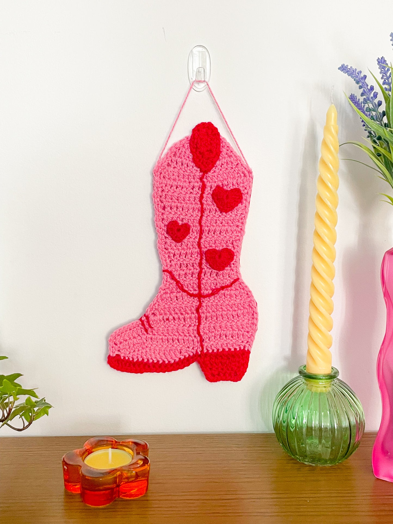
How far should the jaws open to grab the green glass bud vase near column 318, row 418?
8.1 cm.

Can you tell whether the orange glass candle holder near column 109, row 476 is broader than 20 cm?
No.

So how long's the pink crochet boot near column 196, row 266?
23.5 cm.

